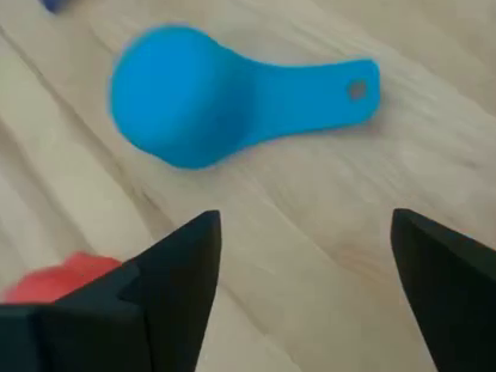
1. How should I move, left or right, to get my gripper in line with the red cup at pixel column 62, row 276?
Left for the red cup at pixel column 62, row 276.
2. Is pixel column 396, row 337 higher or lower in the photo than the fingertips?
Pixel column 396, row 337 is lower in the photo.
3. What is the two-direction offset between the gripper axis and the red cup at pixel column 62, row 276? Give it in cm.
It's 11.1 centimeters to the left and 6.5 centimeters down.
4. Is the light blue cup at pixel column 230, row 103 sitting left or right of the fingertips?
The light blue cup at pixel column 230, row 103? left.
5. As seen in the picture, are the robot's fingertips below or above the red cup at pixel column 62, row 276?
In the picture, the robot's fingertips are above the red cup at pixel column 62, row 276.
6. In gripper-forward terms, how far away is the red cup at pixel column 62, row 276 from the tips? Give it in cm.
I'd say 6.0 centimeters.
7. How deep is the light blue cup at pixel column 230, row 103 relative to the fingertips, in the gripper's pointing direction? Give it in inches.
3.2 inches ahead.
